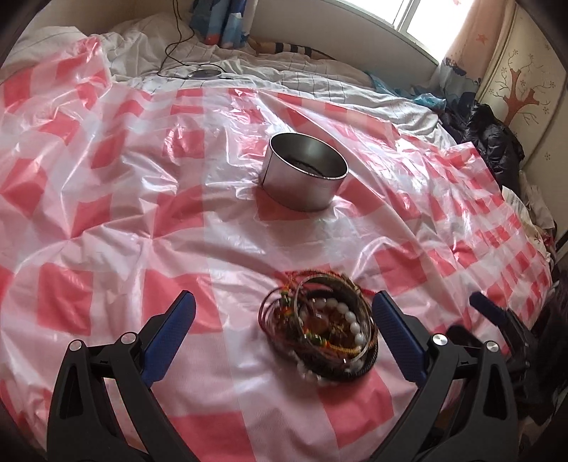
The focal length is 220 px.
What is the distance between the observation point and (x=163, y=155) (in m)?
0.228

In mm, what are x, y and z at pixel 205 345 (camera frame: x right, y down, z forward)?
(-48, 73, 119)

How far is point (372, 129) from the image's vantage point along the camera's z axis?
47.4 cm

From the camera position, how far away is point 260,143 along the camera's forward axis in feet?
1.006

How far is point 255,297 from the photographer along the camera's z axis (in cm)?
16.6

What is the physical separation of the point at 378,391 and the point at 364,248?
5.92 inches

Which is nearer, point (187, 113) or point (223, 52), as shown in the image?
point (187, 113)

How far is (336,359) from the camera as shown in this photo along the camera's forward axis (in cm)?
12.0

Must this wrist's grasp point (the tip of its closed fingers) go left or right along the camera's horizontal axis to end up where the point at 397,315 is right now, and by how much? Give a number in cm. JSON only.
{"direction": "right", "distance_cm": 5.2}

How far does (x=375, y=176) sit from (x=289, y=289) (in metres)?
0.248

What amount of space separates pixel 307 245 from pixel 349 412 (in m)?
0.157

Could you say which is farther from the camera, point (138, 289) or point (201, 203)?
point (201, 203)

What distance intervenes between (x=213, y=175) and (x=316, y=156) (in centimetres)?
13.6

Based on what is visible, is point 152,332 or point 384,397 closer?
point 152,332

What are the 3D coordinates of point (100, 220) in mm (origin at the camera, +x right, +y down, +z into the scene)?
(-182, -10, 163)

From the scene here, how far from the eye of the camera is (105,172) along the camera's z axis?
0.632 ft

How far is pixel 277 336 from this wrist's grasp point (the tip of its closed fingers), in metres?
0.034

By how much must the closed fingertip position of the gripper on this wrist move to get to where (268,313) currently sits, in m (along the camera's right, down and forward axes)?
(-0.009, 0.022, 0.014)

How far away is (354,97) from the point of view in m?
0.631

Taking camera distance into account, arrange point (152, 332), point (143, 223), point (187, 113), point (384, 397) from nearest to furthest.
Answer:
point (152, 332), point (384, 397), point (143, 223), point (187, 113)

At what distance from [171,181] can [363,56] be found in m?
1.211

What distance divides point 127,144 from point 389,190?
0.378 meters

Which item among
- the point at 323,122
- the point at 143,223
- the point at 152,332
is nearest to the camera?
the point at 152,332

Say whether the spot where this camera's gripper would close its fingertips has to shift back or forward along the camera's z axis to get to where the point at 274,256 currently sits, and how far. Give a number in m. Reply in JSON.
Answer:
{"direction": "forward", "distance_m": 0.068}

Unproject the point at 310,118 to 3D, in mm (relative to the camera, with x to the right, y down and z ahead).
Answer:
(57, -224, 395)

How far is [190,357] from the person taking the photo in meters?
0.110

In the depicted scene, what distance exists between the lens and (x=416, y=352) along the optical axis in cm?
6.1
